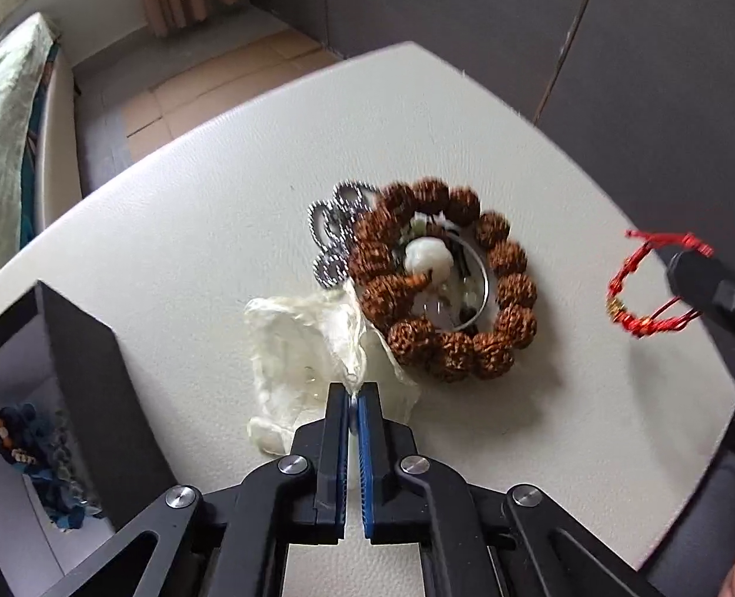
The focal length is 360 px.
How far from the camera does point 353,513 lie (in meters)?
0.122

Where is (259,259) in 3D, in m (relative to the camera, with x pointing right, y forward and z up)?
(-0.050, 0.163, 0.018)

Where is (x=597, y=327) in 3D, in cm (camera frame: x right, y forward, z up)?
(11.4, 15.2, -1.4)

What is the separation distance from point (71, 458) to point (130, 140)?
1.012 metres

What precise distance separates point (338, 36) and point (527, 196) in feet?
3.257

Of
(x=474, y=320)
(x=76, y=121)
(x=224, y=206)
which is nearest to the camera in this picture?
(x=474, y=320)

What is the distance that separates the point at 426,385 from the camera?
0.469 feet

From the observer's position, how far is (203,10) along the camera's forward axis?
96.8cm

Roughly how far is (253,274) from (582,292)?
161 mm

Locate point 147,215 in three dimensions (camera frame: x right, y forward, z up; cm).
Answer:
(-12.2, 17.2, 4.7)

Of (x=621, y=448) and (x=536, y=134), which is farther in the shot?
(x=536, y=134)

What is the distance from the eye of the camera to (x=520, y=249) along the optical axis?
0.150 m

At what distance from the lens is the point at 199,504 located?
2.45 inches

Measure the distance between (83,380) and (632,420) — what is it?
0.234 m

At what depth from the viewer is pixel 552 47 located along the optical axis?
40.9cm

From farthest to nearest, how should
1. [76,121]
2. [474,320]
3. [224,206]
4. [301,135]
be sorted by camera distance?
[76,121] → [301,135] → [224,206] → [474,320]

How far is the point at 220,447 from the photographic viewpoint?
13.0 cm

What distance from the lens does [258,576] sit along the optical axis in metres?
0.045

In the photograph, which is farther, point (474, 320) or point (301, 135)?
point (301, 135)

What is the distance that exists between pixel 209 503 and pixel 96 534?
0.368ft

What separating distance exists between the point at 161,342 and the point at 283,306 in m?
0.068

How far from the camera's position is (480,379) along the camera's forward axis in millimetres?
144

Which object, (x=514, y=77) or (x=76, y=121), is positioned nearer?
(x=514, y=77)
